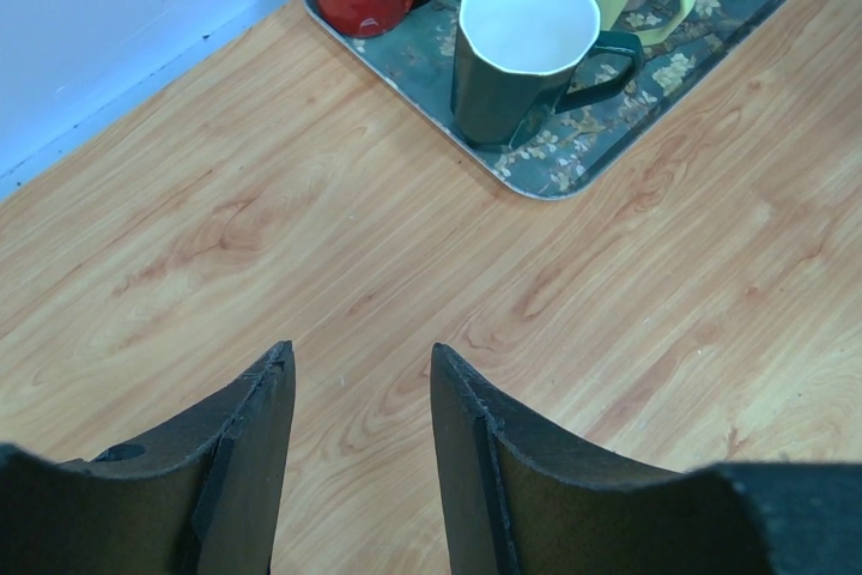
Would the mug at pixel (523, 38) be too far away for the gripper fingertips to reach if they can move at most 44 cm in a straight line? No.
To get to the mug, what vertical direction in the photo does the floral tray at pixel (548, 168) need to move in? up
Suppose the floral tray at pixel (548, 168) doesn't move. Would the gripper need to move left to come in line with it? No.
